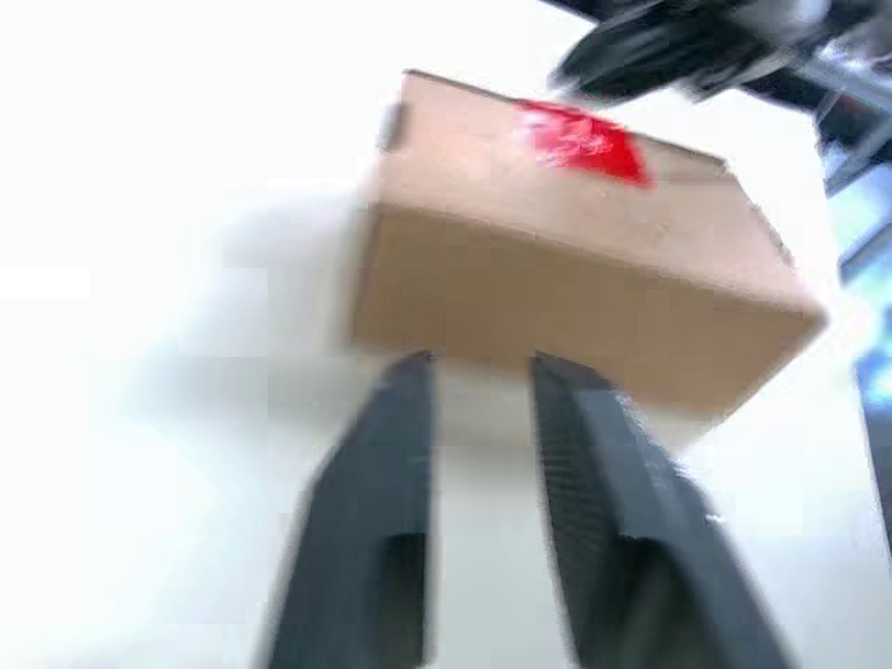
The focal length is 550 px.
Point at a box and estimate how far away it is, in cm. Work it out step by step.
Position in the image: (661, 285)
Edge pixels: (371, 202), (822, 316)
Size in the image = √((822 - 371)² + (316 - 202)²) = 465 px
Physical size ≈ 13.9 cm
Depth = focal length · physical size / size in the image = 550 · 13.9 / 465 = 16.4 cm
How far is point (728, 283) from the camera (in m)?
0.162
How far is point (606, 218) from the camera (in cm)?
16.9
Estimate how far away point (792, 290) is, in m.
0.169
